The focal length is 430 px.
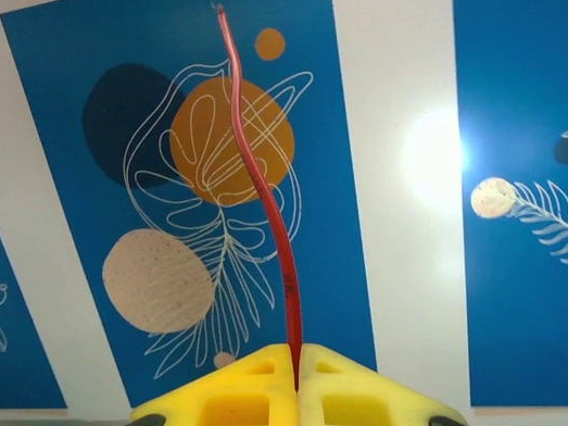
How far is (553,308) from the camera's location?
1.720 ft

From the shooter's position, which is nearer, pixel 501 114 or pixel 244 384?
pixel 244 384

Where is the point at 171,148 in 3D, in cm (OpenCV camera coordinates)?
(-14.6, -8.3, 55.5)

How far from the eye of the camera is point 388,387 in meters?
0.07

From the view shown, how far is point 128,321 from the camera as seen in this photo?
658mm

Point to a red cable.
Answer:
(256,173)

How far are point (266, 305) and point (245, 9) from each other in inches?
15.02

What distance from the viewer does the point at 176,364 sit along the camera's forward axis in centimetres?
66.8

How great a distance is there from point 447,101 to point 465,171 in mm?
83

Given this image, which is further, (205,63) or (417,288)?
(417,288)

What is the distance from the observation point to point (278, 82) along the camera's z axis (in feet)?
1.65

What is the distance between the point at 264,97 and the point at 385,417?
18.74 inches

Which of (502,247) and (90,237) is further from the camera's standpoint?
(90,237)

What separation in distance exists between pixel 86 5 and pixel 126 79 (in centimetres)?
9.5

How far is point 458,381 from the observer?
1.915 ft

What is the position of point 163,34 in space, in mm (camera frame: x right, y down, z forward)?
(-144, -213, 511)

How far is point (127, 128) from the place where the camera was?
1.829 feet

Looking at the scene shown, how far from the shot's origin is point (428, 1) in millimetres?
447
